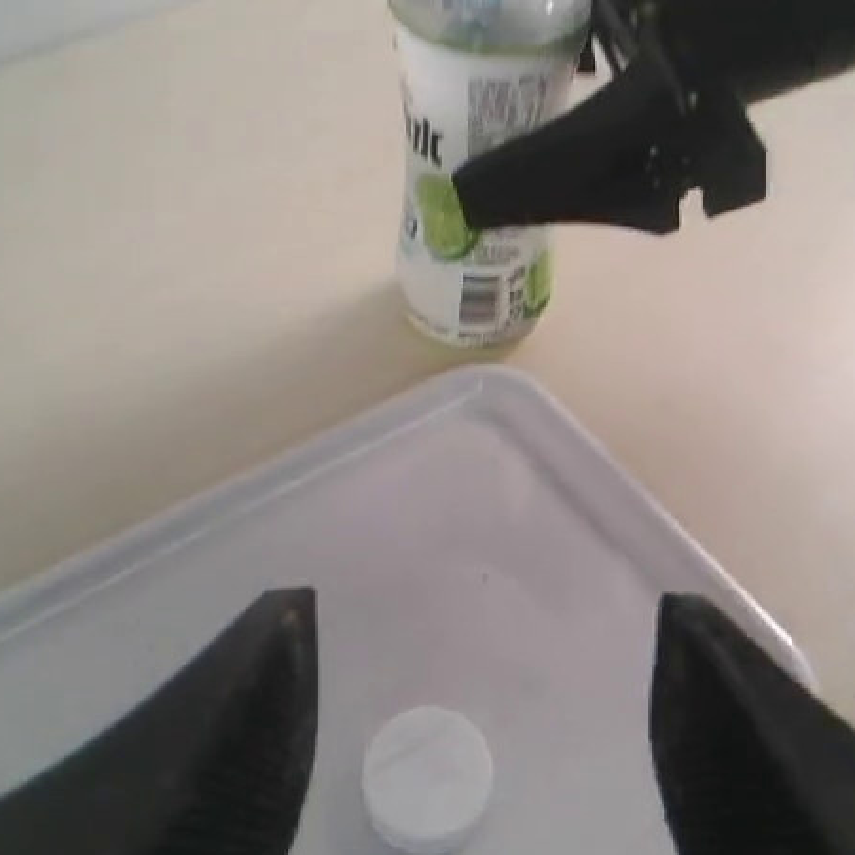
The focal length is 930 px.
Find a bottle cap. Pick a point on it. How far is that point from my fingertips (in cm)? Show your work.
Where the fingertips would meet: pixel (498, 662), depth ~ 12.0 cm
Bottle cap: pixel (427, 778), depth ~ 26.8 cm
Forward = object depth - fingertip depth = 26.8 - 12.0 = 14.8 cm
Right of the fingertips ~ -1.8 cm
Down from the fingertips ~ 7.2 cm
Total distance = sqrt(forward**2 + right**2 + down**2) = sqrt(14.8**2 + (-1.8)**2 + 7.2**2) = 16.6 cm
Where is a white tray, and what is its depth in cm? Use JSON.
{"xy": [509, 493], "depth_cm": 33.7}
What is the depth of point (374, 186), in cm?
43.1
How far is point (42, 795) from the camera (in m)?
0.072
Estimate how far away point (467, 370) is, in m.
0.364
